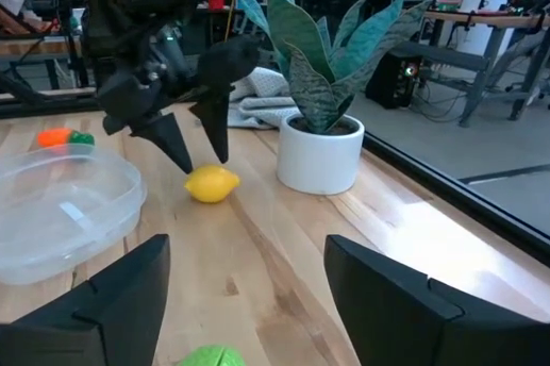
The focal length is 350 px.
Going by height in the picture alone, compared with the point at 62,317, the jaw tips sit higher.
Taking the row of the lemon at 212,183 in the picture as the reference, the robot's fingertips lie below it.
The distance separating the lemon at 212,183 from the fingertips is 27 cm.
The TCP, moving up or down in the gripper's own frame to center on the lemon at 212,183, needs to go 7 cm down.
